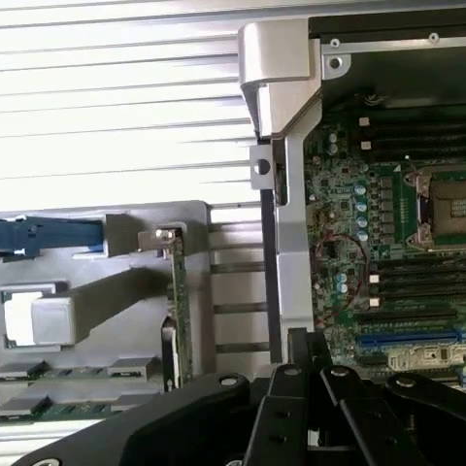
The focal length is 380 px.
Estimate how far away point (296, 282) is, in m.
0.197
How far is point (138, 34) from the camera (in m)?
0.358
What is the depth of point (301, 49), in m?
0.192
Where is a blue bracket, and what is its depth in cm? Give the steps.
Pixel: (22, 237)
Edge pixels: (40, 217), (40, 249)
Span in the image = 249 - 217 = 32 px
Real span ≈ 2.1 cm
Distance from the camera = focal length × real span / span in the image = 380 × 2.1 / 32 = 24.9 cm
